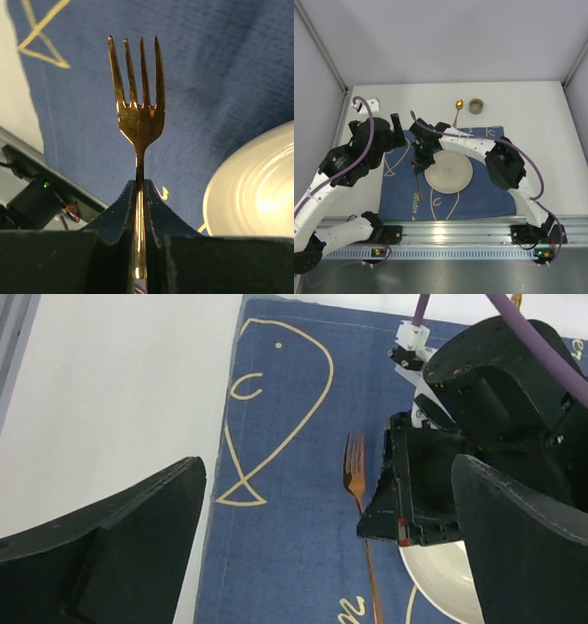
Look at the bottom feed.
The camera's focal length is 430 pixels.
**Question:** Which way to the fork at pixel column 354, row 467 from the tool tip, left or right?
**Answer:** Hmm, right.

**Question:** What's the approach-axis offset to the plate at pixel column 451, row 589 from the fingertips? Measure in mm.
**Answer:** 58 millimeters.

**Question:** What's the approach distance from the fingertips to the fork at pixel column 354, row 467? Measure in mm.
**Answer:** 166 millimeters or so.

